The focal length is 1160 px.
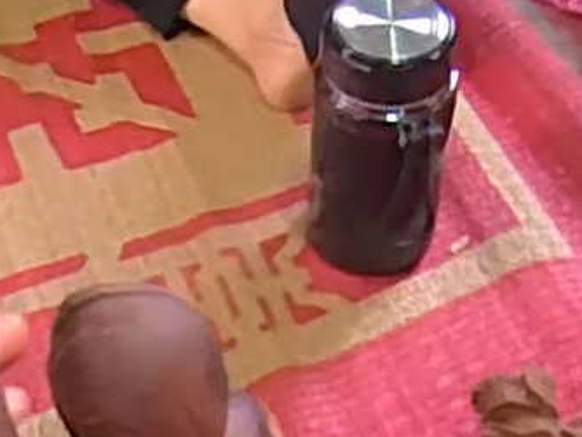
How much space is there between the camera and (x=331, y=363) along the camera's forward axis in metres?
0.815

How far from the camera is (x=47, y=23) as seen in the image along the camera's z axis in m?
1.039

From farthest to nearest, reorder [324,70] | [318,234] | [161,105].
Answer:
[161,105], [318,234], [324,70]

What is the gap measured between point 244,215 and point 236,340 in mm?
127

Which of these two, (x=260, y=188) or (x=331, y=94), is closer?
(x=331, y=94)

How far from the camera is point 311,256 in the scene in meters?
0.878

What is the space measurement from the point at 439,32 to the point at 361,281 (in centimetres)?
21.0

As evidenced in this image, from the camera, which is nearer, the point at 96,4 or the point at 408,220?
the point at 408,220

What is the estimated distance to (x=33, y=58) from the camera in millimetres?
1016

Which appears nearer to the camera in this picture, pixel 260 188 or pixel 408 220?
pixel 408 220

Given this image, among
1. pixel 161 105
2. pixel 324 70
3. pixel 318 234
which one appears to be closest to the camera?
pixel 324 70

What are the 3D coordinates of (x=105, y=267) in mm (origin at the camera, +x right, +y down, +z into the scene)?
(-138, 37, 871)

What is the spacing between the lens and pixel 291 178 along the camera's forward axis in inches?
36.76

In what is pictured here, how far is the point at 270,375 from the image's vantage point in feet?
2.641

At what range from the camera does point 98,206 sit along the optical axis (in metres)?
0.910

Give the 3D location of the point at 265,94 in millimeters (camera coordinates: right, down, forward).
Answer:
(-21, -104, 977)

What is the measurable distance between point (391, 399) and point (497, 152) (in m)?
0.251

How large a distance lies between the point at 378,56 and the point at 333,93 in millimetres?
40

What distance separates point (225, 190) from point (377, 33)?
0.229m

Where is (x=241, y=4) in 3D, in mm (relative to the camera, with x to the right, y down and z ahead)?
(-41, -180, 982)

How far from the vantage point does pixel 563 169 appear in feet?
3.029

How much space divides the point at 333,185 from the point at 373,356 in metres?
0.126

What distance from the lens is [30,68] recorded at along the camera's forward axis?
1006 millimetres
